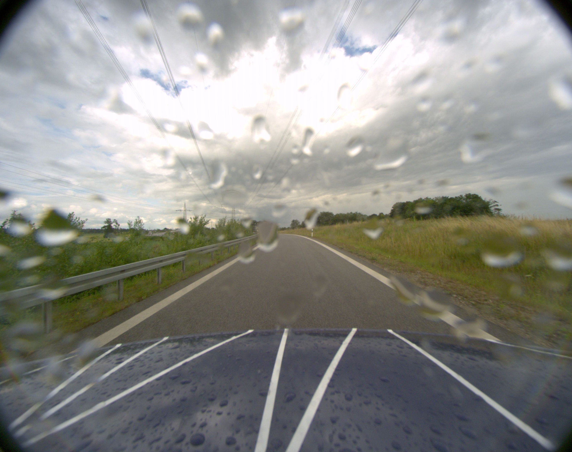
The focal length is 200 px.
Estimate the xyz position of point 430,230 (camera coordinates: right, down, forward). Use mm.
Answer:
(8500, 132, 11904)

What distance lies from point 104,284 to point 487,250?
12.2 m

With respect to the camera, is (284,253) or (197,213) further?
(197,213)

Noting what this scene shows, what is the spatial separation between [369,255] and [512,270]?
5080mm

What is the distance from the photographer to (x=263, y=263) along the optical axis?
904 cm

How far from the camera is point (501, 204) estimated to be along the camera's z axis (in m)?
76.2

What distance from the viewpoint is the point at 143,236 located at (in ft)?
37.1

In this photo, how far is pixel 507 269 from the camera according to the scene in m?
6.97

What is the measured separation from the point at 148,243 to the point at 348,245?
13.4 metres

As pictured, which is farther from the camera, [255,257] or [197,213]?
[197,213]

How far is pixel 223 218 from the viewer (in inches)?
1193

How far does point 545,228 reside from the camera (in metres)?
7.75

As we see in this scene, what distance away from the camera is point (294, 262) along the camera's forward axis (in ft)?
30.1

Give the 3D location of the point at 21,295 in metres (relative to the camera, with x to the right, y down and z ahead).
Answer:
(-6.00, 1.51, 4.53)

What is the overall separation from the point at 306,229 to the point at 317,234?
14.8m

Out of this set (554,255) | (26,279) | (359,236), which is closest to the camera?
(26,279)

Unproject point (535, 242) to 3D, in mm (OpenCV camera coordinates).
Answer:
(9456, 559, 7632)

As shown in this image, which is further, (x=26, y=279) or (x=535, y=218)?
(x=535, y=218)

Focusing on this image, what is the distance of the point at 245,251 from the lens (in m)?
13.9

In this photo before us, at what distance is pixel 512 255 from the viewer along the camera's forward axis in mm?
7626

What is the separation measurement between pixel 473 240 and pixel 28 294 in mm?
14092

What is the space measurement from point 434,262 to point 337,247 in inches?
254

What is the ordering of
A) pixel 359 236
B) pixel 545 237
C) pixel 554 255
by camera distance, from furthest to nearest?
pixel 359 236 > pixel 545 237 > pixel 554 255
